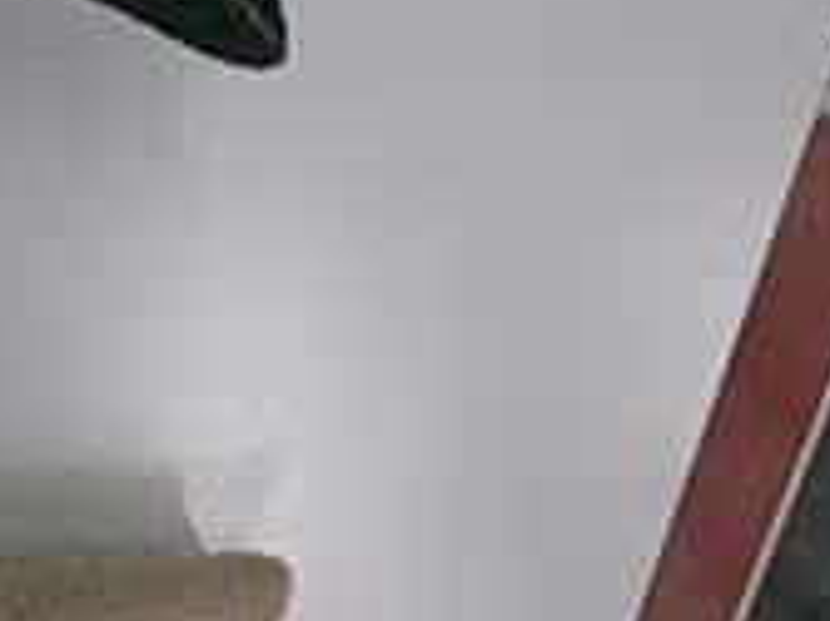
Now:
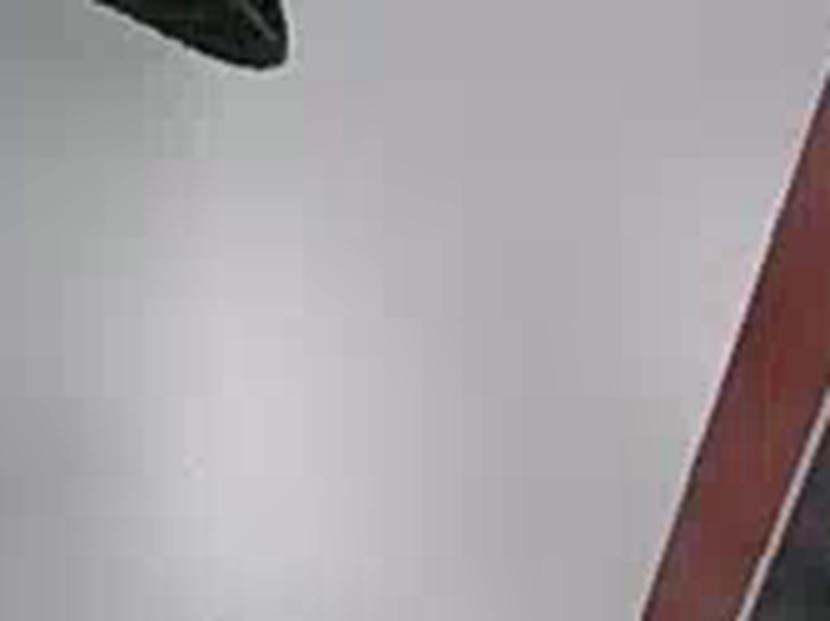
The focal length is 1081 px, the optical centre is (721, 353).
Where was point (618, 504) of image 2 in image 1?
[610, 536]
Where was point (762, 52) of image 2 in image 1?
[754, 104]
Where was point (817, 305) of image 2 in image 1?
[805, 334]
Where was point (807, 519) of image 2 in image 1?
[794, 546]
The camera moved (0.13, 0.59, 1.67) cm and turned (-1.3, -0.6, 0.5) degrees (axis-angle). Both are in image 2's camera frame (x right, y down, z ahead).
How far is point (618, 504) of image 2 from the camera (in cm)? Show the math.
In image 1: (610, 536)
Lens distortion: small
With the camera's turn undone = (610, 536) rotated by (1.3, 0.6, -0.5) degrees = (623, 512)
Shift in y = 512 − 504 = 8 px, too small to triangulate
Estimated depth ≈ 52.5 cm
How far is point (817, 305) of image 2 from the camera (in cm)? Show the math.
In image 1: (805, 334)
Lens distortion: small
With the camera's turn undone = (805, 334) rotated by (1.3, 0.6, -0.5) degrees = (816, 309)
Shift in y = 309 − 305 = 4 px, too small to triangulate
Estimated depth ≈ 288.0 cm
